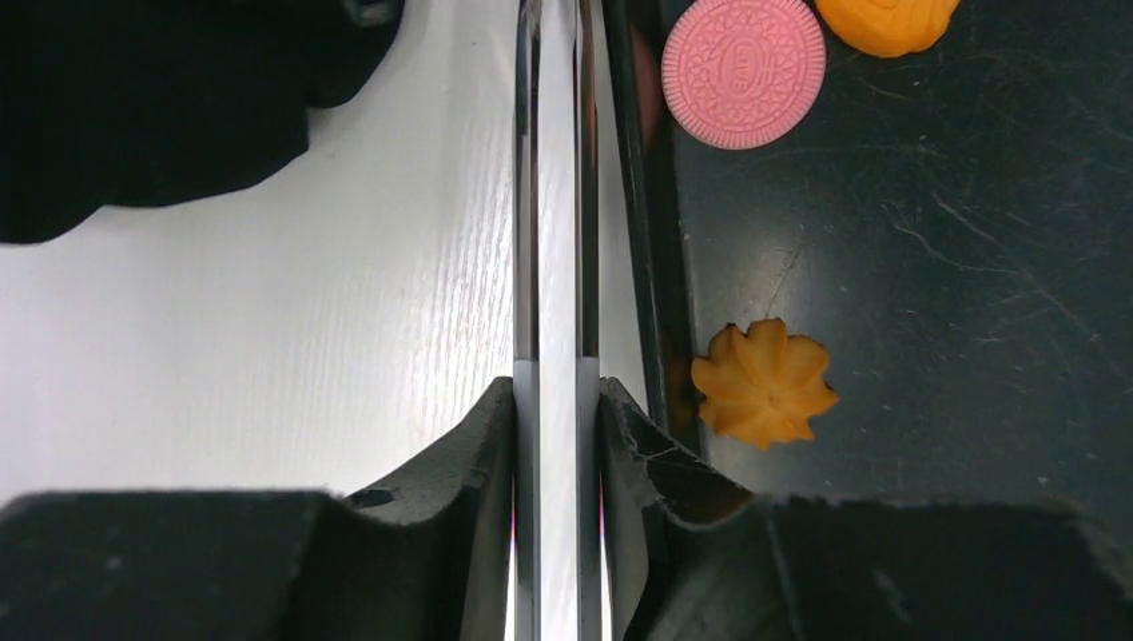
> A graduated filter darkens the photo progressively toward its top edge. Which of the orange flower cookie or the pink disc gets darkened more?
The pink disc.
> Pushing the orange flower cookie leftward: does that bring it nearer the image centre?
Yes.
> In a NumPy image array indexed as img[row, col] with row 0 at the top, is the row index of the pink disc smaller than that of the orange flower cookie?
Yes.
